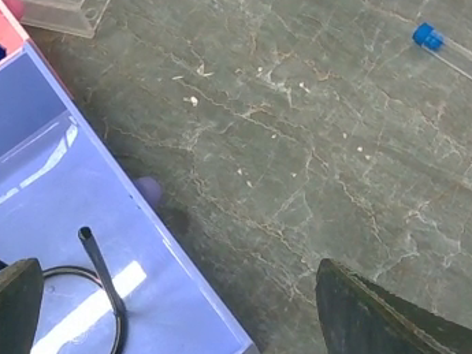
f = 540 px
the purple bin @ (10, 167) forward separation from the gripper tips along the gripper's pointing direction ... 0.187 metres
the purple bin L-R distance from jaws ... 0.122 metres left
